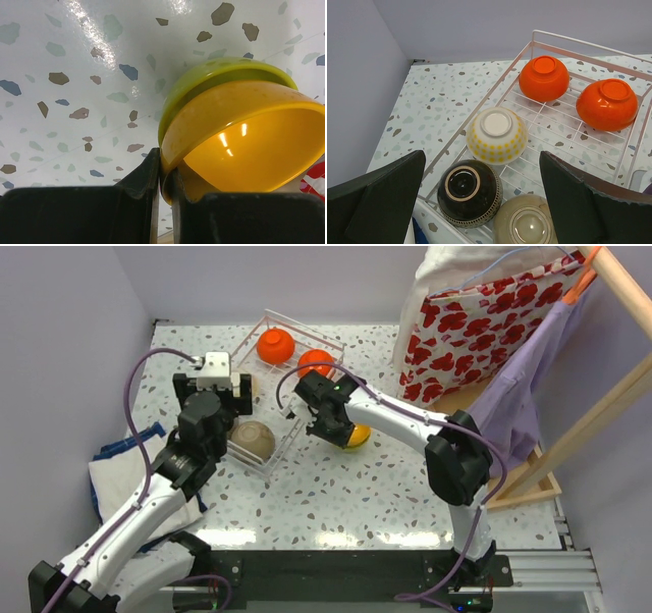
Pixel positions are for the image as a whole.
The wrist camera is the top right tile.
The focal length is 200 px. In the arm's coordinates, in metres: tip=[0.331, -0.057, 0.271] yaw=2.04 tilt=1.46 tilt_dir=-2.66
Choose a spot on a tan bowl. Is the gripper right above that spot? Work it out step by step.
Tan bowl: pixel (525, 221)
Spot straight below the gripper: (502, 207)
Gap right in the image ≈ 0.030 m
Gap up in the image ≈ -0.022 m
Image right, in the arm's axes = (cos(yaw), sin(yaw)) = (cos(2.04), sin(2.04)) = (-0.452, 0.892)
Image up, in the arm's axes = (-sin(yaw), cos(yaw)) = (-0.892, -0.452)
Move = gap right × image right + gap up × image up = 0.030 × (-0.452, 0.892) + (-0.022) × (-0.892, -0.452) = (0.006, 0.037) m
Goal = tip + move = (0.331, -0.057) + (0.006, 0.037) = (0.337, -0.020) m
Distance to move = √(0.006² + 0.037²) = 0.037 m
Lined up (within 0.02 m)? 0.037 ≥ 0.02, so no
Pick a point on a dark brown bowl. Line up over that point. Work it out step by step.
Dark brown bowl: pixel (469, 192)
Spot straight below the gripper: (502, 207)
Gap right in the image ≈ -0.045 m
Gap up in the image ≈ 0.017 m
Image right, in the arm's axes = (cos(yaw), sin(yaw)) = (cos(2.04), sin(2.04)) = (-0.452, 0.892)
Image up, in the arm's axes = (-sin(yaw), cos(yaw)) = (-0.892, -0.452)
Move = gap right × image right + gap up × image up = -0.045 × (-0.452, 0.892) + 0.017 × (-0.892, -0.452) = (0.005, -0.048) m
Goal = tip + move = (0.331, -0.057) + (0.005, -0.048) = (0.336, -0.105) m
Distance to move = √(0.005² + (-0.048)²) = 0.048 m
Lined up already (within 0.02 m)? 0.048 ≥ 0.02, so no
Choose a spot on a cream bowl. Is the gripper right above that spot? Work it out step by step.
Cream bowl: pixel (497, 135)
Spot straight below the gripper: (502, 207)
Gap right in the image ≈ -0.003 m
Gap up in the image ≈ 0.110 m
Image right, in the arm's axes = (cos(yaw), sin(yaw)) = (cos(2.04), sin(2.04)) = (-0.452, 0.892)
Image up, in the arm's axes = (-sin(yaw), cos(yaw)) = (-0.892, -0.452)
Move = gap right × image right + gap up × image up = -0.003 × (-0.452, 0.892) + 0.110 × (-0.892, -0.452) = (-0.097, -0.052) m
Goal = tip + move = (0.331, -0.057) + (-0.097, -0.052) = (0.234, -0.109) m
Distance to move = √((-0.097)² + (-0.052)²) = 0.110 m
Lined up (within 0.02 m)? 0.110 ≥ 0.02, so no
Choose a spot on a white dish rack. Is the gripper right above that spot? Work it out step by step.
White dish rack: pixel (555, 122)
Spot straight below the gripper: (502, 207)
Gap right in the image ≈ 0.122 m
Gap up in the image ≈ 0.194 m
Image right, in the arm's axes = (cos(yaw), sin(yaw)) = (cos(2.04), sin(2.04)) = (-0.452, 0.892)
Image up, in the arm's axes = (-sin(yaw), cos(yaw)) = (-0.892, -0.452)
Move = gap right × image right + gap up × image up = 0.122 × (-0.452, 0.892) + 0.194 × (-0.892, -0.452) = (-0.228, 0.021) m
Goal = tip + move = (0.331, -0.057) + (-0.228, 0.021) = (0.103, -0.036) m
Distance to move = √((-0.228)² + 0.021²) = 0.229 m
Lined up (within 0.02 m)? 0.229 ≥ 0.02, so no
